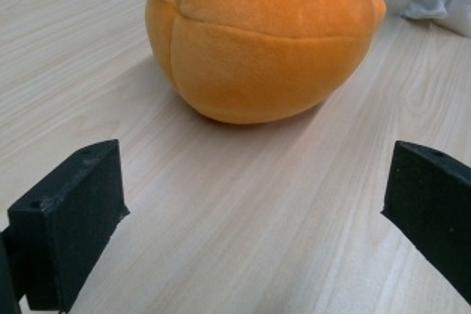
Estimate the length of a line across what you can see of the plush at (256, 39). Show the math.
Real size ≈ 12.3 cm
Edges: (150, 39), (371, 39)
Size in the image = 371 - 150 = 221 px
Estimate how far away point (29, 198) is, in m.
0.066
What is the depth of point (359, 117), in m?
0.235
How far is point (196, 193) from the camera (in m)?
0.181
